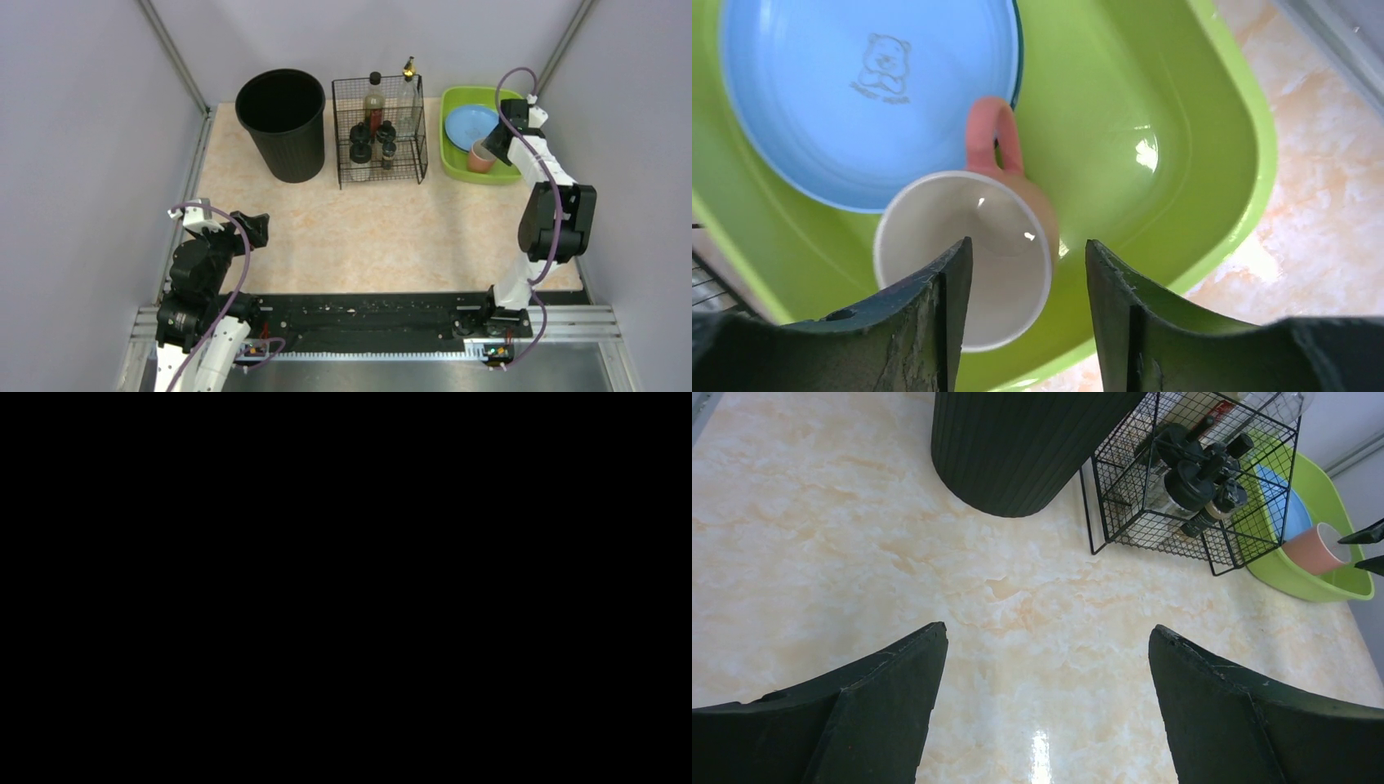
To be level with the plate near (854, 89), the gripper must still advance 137 mm.
The along-axis distance from the fingertips to the tray near (1149, 106) works out to 111 mm.
The off-center distance of the plate near (854, 89) from the gripper centerline is 125 mm to the left.
